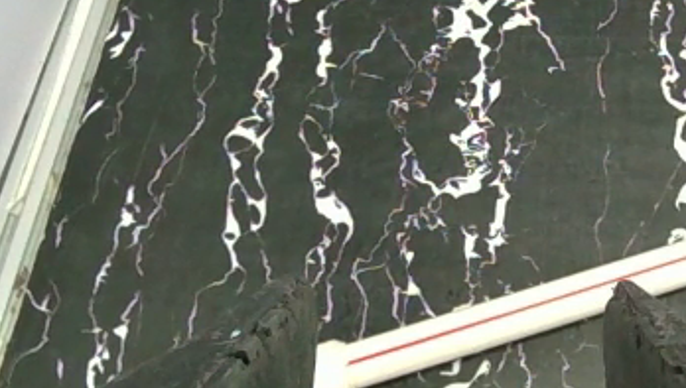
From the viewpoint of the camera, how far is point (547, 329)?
47.0 centimetres

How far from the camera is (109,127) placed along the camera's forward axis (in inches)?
22.49

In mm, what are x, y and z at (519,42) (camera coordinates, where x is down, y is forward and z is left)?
(-99, 545, -115)

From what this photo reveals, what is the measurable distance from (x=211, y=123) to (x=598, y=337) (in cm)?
27.5

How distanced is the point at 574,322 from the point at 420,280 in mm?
92

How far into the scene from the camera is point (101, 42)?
1.983ft

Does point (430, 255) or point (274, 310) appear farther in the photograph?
point (430, 255)

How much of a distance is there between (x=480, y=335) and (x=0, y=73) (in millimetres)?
370

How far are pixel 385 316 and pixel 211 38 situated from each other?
8.91 inches

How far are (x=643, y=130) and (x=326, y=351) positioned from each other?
0.766ft

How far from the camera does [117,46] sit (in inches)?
23.39

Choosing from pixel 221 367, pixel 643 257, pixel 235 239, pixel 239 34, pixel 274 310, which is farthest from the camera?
pixel 239 34

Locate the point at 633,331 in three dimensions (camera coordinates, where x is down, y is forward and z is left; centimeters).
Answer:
(1.9, 11.5, -4.1)

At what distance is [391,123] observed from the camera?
0.538 metres

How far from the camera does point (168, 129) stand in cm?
56.4

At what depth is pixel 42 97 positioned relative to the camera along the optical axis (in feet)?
2.007

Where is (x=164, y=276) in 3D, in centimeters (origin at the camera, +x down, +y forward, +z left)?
(4.9, 52.5, 10.3)

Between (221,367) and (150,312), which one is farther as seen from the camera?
(150,312)

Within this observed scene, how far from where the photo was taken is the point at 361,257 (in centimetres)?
50.8

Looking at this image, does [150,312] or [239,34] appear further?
[239,34]

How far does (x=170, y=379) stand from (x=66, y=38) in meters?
0.565

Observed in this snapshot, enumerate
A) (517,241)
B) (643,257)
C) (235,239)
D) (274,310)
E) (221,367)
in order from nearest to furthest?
(221,367) < (274,310) < (643,257) < (517,241) < (235,239)

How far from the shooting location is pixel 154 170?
0.554 metres
